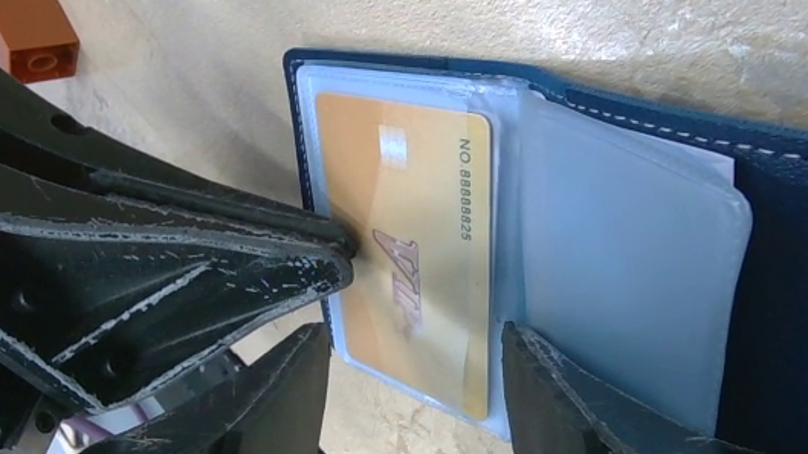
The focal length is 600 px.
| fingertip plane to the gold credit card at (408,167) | 2.9 cm |
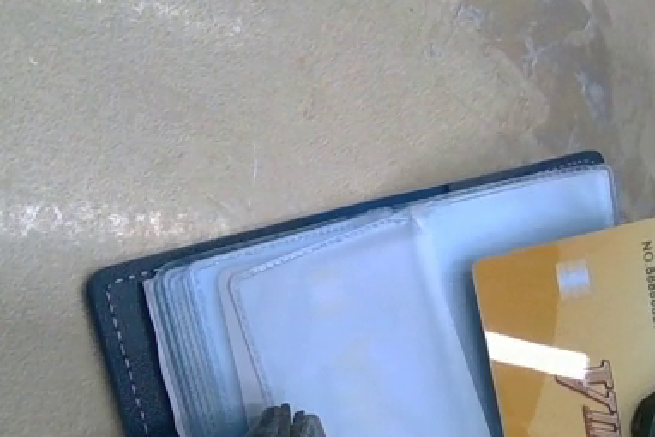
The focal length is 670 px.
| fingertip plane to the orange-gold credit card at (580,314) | 3.9 cm |
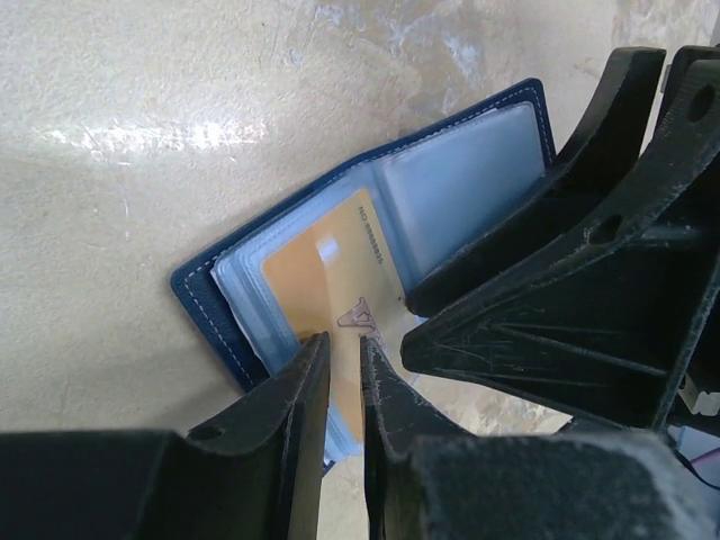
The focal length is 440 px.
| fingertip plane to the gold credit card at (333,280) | 2.3 cm |
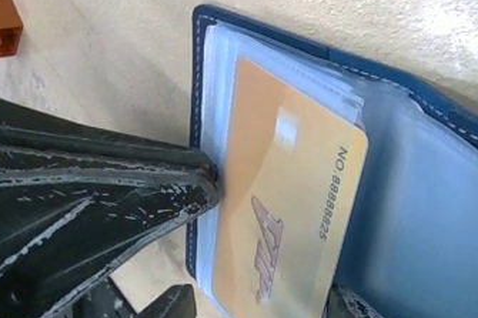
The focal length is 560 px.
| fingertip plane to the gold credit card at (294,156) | 2.1 cm |
